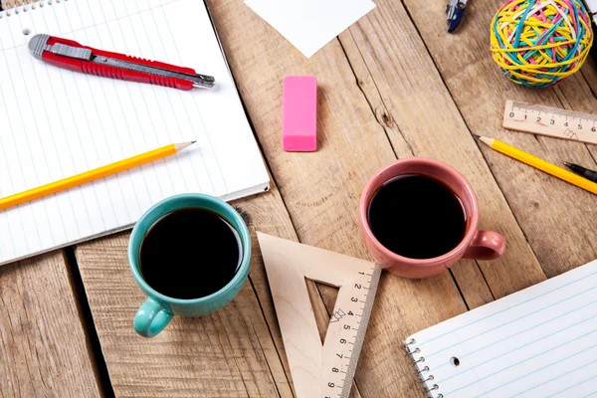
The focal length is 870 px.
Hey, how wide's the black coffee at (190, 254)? 2.5 inches, roughly.
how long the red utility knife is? It's about 5.2 inches long.
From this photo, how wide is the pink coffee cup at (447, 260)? roughly 2.9 inches
